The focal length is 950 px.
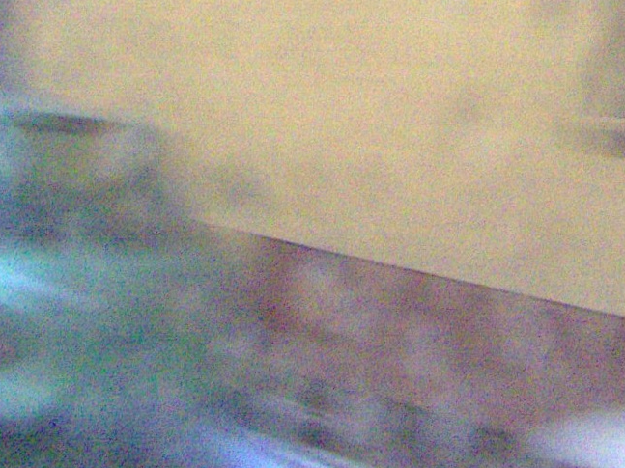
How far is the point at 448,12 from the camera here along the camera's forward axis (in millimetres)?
4994

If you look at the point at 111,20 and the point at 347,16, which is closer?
the point at 347,16

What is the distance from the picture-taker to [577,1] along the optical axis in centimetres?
466

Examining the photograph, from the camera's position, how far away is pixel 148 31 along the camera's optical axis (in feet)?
19.6

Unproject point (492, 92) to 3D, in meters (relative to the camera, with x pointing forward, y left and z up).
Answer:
(4.90, -0.94, 0.72)

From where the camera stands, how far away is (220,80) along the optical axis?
572 centimetres

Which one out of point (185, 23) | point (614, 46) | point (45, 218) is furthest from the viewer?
point (185, 23)

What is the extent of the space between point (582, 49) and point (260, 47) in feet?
6.34

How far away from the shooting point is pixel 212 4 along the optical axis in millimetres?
5751

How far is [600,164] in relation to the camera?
464cm

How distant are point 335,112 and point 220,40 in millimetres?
919

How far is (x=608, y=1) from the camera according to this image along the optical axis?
4.58 metres

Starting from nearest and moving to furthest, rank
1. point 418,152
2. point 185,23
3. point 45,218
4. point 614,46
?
point 45,218
point 614,46
point 418,152
point 185,23

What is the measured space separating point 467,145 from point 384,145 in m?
0.47

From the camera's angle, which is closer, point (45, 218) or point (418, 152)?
point (45, 218)

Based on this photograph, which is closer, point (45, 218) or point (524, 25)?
point (45, 218)

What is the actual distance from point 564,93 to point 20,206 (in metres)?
2.70

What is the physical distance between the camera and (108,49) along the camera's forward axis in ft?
20.1

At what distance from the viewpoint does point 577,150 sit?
4.70m

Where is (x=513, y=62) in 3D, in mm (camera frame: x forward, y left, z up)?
(4844, -1044, 855)

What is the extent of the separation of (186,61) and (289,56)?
738 mm

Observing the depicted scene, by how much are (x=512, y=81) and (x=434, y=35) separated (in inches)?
19.9

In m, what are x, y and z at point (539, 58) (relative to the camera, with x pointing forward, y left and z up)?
(4.76, -1.16, 0.86)
